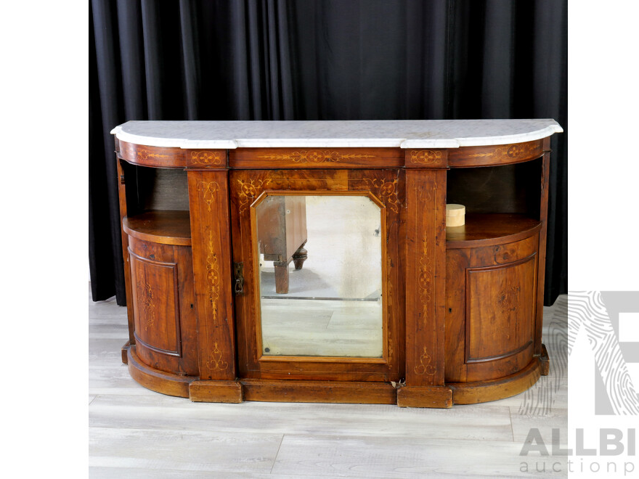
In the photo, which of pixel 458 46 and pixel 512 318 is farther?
pixel 458 46

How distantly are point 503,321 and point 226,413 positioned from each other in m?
1.06

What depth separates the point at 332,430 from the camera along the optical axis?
8.55 ft

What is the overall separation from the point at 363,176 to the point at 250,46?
1.11m

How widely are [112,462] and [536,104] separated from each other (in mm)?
2247

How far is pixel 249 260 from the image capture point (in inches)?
107

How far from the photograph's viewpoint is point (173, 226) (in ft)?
9.61

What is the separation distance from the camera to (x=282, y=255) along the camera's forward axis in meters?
2.71

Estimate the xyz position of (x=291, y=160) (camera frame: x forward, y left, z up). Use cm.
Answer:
(260, 10, 28)

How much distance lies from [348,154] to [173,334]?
38.1 inches

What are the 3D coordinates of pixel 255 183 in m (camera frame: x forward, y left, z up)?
(2.65, 0.23, 0.20)

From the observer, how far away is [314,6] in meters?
3.33

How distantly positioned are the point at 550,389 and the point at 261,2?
2032 mm

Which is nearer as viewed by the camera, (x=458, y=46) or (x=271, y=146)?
(x=271, y=146)

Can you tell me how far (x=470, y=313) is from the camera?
2.70m

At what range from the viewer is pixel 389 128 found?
9.31ft

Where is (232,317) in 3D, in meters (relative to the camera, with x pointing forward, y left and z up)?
(2.76, 0.32, -0.29)

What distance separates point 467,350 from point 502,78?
1234mm

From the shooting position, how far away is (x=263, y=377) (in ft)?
9.30

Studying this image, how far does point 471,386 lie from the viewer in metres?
2.74
